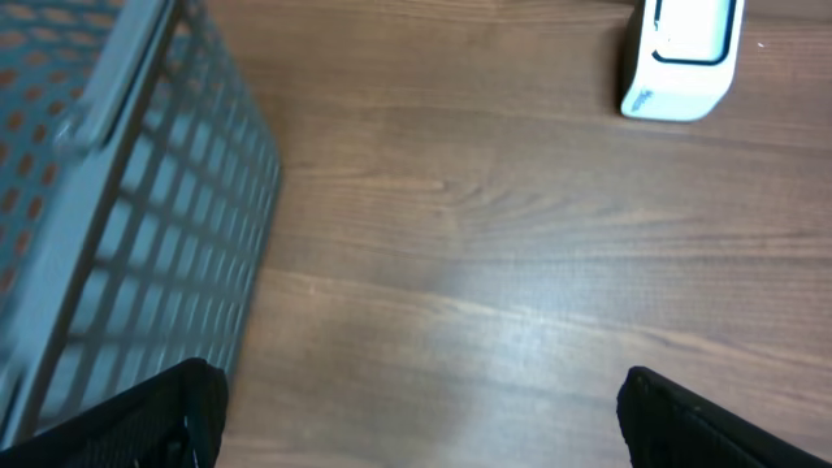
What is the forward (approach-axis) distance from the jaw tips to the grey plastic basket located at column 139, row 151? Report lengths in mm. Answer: ~144 mm
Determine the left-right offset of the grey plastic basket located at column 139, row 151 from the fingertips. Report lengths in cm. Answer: left 14.4 cm
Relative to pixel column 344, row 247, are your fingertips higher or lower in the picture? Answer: lower
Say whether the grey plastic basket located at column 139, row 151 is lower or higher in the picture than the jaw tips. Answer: higher
